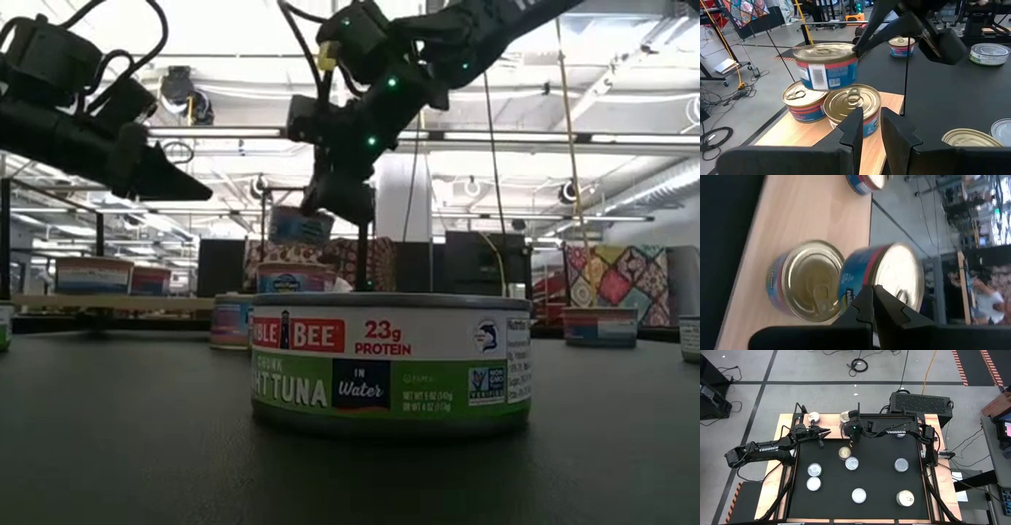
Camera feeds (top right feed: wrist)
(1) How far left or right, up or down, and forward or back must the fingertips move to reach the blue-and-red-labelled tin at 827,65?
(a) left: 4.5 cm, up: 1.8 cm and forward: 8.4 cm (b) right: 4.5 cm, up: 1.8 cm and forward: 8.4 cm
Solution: (a) left: 4.5 cm, up: 1.8 cm and forward: 8.4 cm
